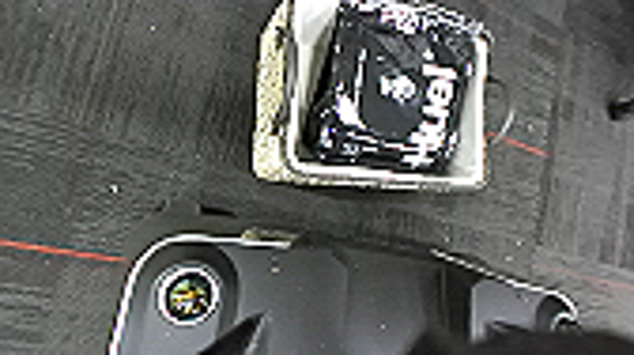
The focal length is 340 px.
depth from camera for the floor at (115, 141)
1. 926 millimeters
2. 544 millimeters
2
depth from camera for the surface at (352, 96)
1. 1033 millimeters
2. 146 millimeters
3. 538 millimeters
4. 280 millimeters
3
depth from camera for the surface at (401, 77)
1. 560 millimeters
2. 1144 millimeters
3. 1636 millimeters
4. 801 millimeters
1
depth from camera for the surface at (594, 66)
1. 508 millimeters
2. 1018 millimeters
2
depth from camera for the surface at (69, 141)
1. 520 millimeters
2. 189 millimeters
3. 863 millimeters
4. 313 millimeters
1
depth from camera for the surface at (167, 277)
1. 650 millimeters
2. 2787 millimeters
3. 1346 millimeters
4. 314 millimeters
4
